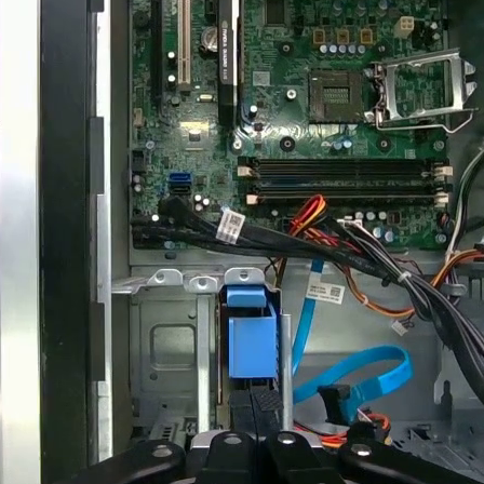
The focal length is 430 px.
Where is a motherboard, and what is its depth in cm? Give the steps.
Position in the image: (266, 105)
Opposite edges: (131, 113), (435, 115)
Apparent size = sqrt((435 - 131)^2 + (115 - 113)^2) = 304 px
Real size ≈ 22.5 cm
Distance = focal length * real size / apparent size = 430 * 22.5 / 304 = 31.8 cm
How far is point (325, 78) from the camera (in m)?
0.330
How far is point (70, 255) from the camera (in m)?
0.169
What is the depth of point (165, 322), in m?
0.339
